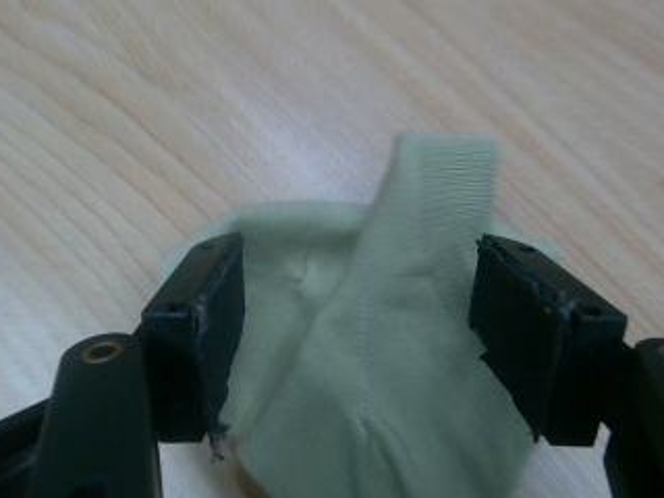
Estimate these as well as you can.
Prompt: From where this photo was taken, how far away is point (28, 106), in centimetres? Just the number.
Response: 13.5

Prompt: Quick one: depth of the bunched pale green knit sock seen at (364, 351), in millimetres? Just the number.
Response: 94

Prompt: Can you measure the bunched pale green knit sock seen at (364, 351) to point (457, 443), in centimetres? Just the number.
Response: 2.5

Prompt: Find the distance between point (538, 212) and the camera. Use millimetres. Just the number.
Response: 134

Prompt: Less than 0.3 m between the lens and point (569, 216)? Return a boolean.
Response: True

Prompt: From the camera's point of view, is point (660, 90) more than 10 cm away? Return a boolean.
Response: True

